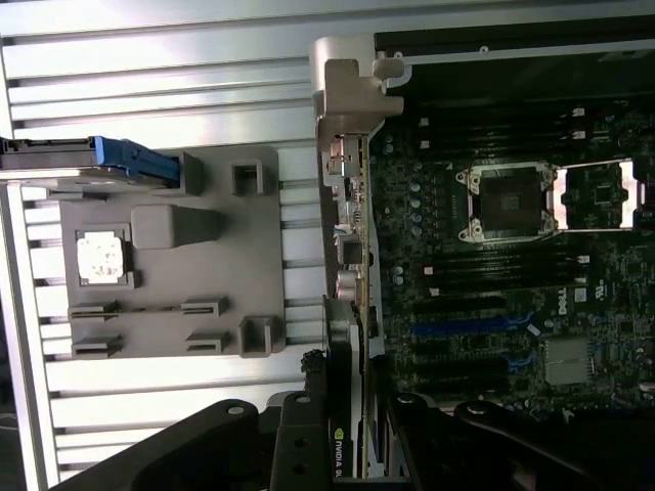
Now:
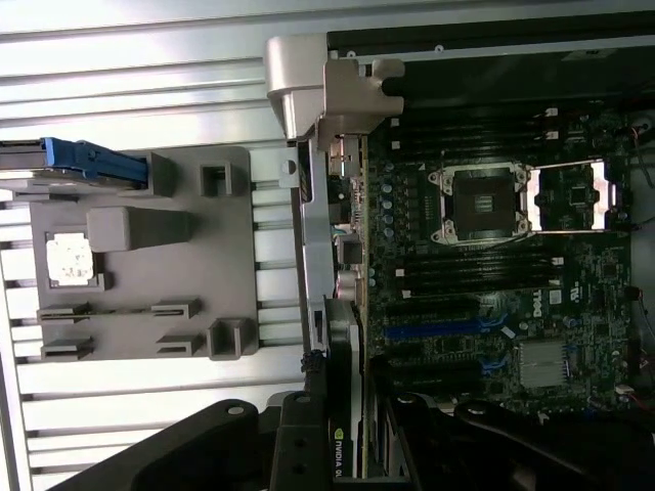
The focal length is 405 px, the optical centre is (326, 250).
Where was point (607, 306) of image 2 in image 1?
[631, 304]
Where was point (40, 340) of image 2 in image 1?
[68, 337]
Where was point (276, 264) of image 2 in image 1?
[304, 262]
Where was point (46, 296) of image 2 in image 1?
[76, 294]
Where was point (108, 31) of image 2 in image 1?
[139, 31]
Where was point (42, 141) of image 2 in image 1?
[90, 140]
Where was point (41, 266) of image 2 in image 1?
[71, 264]
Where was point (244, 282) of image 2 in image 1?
[271, 281]
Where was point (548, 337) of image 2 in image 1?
[573, 334]
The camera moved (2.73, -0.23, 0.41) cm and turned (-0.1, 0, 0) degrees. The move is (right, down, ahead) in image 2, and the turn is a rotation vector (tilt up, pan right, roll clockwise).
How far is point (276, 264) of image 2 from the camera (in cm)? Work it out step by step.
In image 1: (304, 262)
Lens distortion: small
With the camera's turn undone = (304, 262) rotated by (0.1, 0, 0) degrees = (304, 261)
Disparity in x = 304 - 276 = 28 px
Pixels from centre = 304 - 326 = -22 px
Depth = (focal length * move right - pixels from centre * move ahead) / disparity = (405 * 2.73 - (-22) * 0.41) / 28 = (1105.65 - (-9.02)) / 28 = 1114.67 / 28 = 39.8 cm
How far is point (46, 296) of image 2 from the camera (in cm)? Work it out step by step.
In image 1: (76, 294)
Lens distortion: small
With the camera's turn undone = (76, 294) rotated by (0.1, 0, 0) degrees = (76, 293)
Disparity in x = 76 - 46 = 30 px
Pixels from centre = 76 - 326 = -250 px
Depth = (focal length * move right - pixels from centre * move ahead) / disparity = (405 * 2.73 - (-250) * 0.41) / 30 = (1105.65 - (-102.5)) / 30 = 1208.15 / 30 = 40.3 cm
